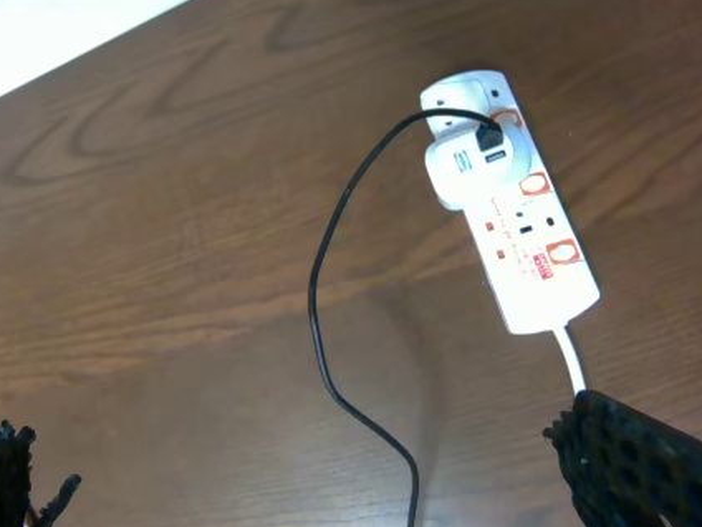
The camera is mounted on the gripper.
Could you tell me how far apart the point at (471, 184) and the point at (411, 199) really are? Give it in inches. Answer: 2.7in
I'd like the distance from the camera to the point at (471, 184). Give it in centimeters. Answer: 39.9cm
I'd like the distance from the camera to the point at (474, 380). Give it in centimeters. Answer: 42.5cm
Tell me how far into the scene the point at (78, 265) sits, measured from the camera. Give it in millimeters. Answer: 519mm
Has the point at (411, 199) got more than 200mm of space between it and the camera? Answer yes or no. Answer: Yes
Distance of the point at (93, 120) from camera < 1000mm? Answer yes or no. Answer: Yes
